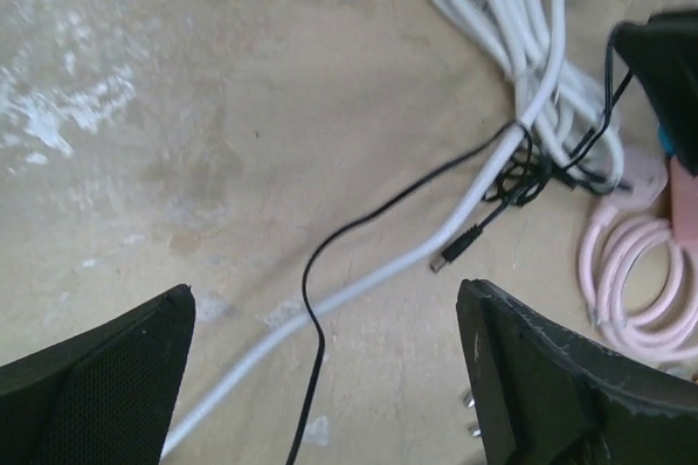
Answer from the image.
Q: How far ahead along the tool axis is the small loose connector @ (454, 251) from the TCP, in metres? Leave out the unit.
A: 0.089
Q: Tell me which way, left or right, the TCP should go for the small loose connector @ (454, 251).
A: right
